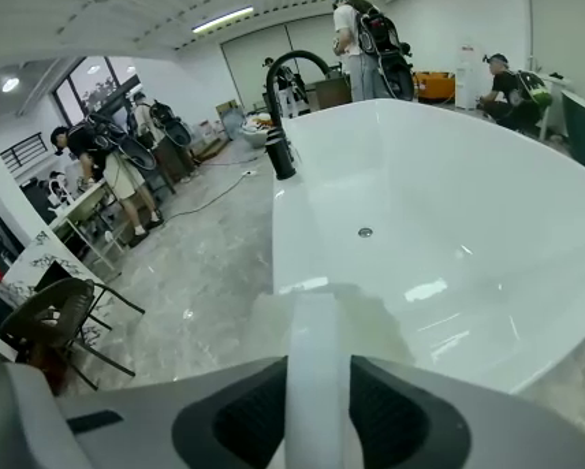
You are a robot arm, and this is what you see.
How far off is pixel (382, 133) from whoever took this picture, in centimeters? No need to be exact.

approximately 117 cm

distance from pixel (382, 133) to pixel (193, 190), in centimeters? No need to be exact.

approximately 248 cm

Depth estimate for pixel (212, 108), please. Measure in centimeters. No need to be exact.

approximately 515 cm

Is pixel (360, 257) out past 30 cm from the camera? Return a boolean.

true

